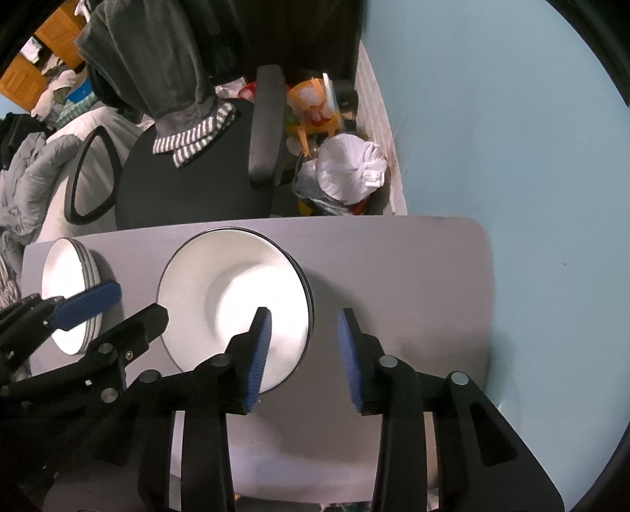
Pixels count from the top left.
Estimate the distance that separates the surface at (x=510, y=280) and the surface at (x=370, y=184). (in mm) Straight line: 432 mm.
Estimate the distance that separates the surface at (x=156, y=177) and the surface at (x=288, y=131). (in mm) Straight line: 446 mm.
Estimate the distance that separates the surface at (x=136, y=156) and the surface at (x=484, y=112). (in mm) Straight line: 786 mm.
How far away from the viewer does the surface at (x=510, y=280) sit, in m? The camera is 0.190 m from the surface at (x=510, y=280).
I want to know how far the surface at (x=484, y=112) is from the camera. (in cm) Approximately 18.7 cm.
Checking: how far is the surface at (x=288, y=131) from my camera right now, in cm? About 73.3 cm.
